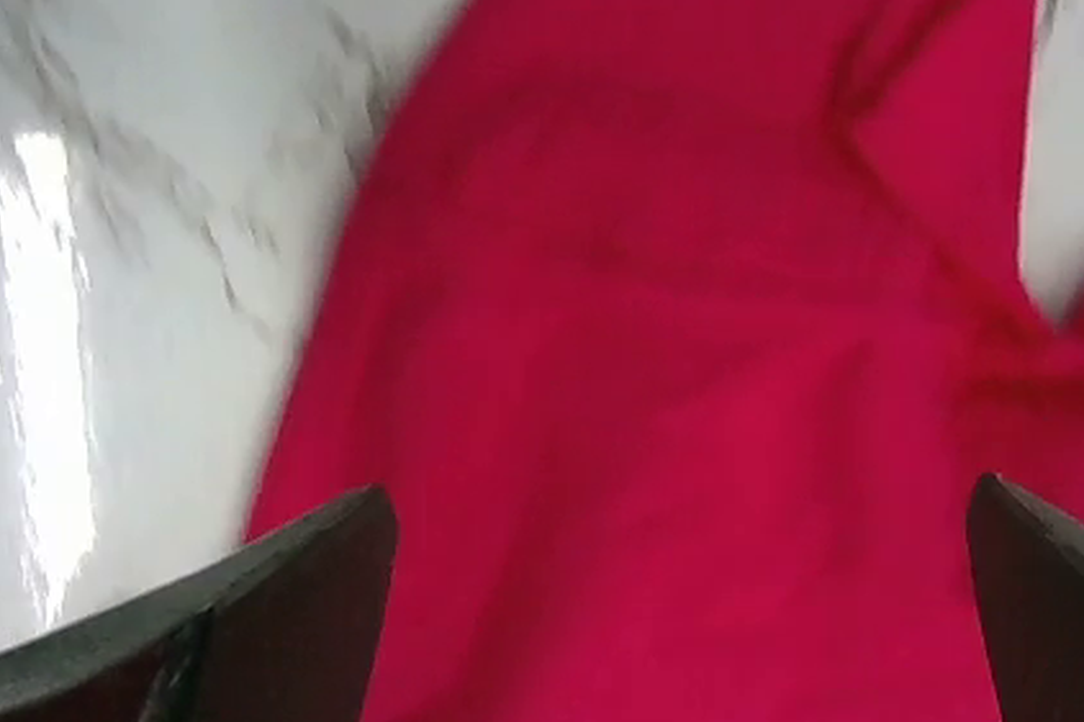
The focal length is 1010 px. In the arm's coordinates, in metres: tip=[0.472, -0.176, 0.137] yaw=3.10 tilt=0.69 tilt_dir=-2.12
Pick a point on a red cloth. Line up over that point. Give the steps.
Red cloth: pixel (681, 343)
Going straight down, the gripper lands at: (505, 332)
Offset right in the picture ≈ 0.047 m
Offset up in the picture ≈ -0.007 m
Picture right, in the arm's axes = (cos(yaw), sin(yaw)) = (cos(3.10), sin(3.10)) = (-0.999, 0.042)
Picture up, in the arm's axes = (-sin(yaw), cos(yaw)) = (-0.042, -0.999)
Move = offset right × picture right + offset up × picture up = 0.047 × (-0.999, 0.042) + (-0.007) × (-0.042, -0.999) = (-0.047, 0.009) m
New position = tip + move = (0.472, -0.176) + (-0.047, 0.009) = (0.425, -0.167) m
Distance to move = √((-0.047)² + 0.009²) = 0.048 m
Lined up to begin with (within 0.02 m)? 0.048 ≥ 0.02, so no
